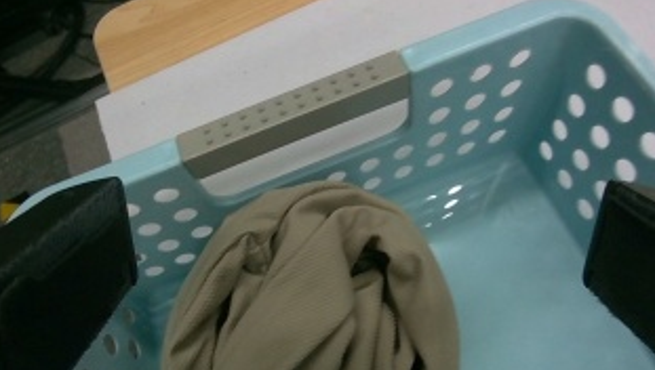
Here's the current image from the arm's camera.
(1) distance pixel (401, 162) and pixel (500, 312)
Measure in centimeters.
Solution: 7.7 cm.
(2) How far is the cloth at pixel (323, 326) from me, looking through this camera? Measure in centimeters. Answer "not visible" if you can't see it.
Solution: 12.6 cm.
